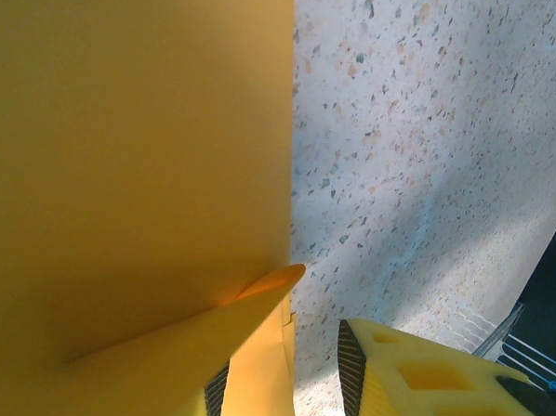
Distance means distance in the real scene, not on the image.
### How much is the distance from pixel x=282, y=153 to pixel x=404, y=21?
Close to 4.7 centimeters.

### Say the depth of pixel x=152, y=350.
Pixel x=152, y=350 sits about 7.1 centimeters away.

### how far away is pixel x=94, y=317 from the camera in this shot
Depth: 6.6 centimeters.

